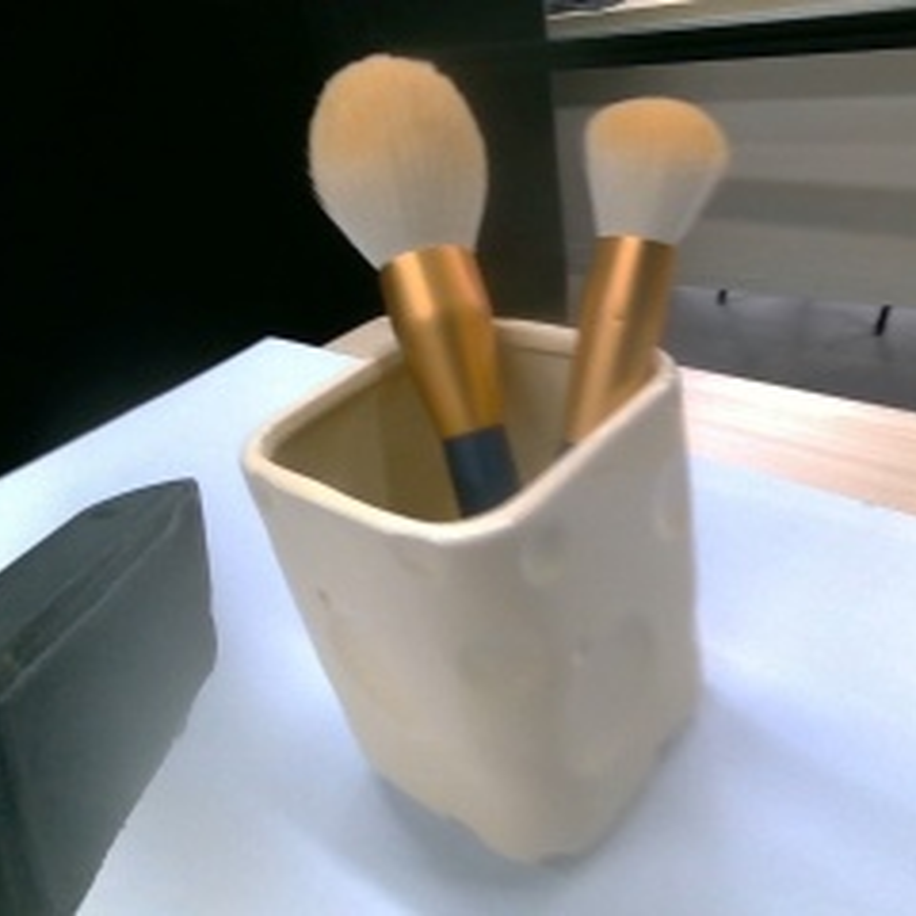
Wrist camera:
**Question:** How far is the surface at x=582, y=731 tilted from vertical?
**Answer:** 3°.

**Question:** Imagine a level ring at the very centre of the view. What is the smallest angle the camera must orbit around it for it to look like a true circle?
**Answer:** 60°.

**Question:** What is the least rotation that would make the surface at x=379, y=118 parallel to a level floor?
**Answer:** 56°.

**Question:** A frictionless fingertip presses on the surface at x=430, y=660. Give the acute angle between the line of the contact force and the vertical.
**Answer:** 90°.

